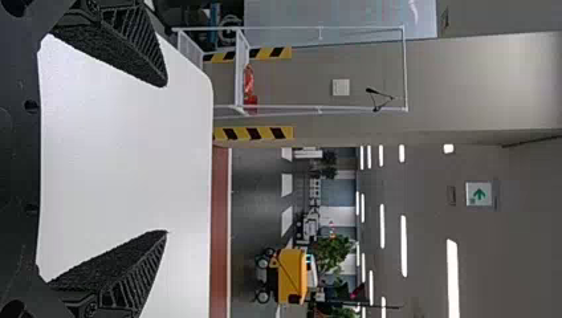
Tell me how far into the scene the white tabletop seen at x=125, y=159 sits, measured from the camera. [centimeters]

35.8 cm

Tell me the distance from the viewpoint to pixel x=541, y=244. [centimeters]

221.3 cm

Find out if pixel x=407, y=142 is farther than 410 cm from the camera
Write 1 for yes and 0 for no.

0

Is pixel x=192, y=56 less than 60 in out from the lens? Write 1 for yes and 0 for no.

0

